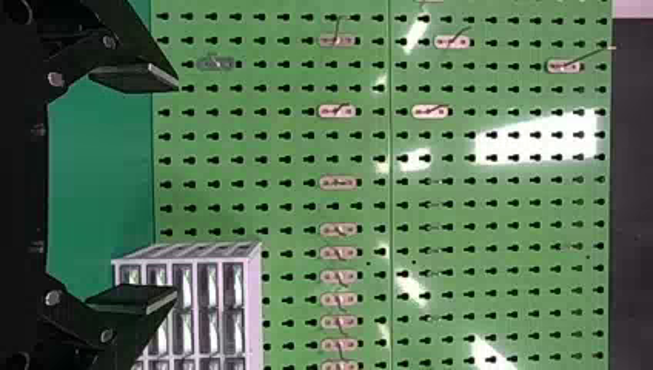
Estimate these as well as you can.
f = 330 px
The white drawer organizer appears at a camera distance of 53.8 cm.
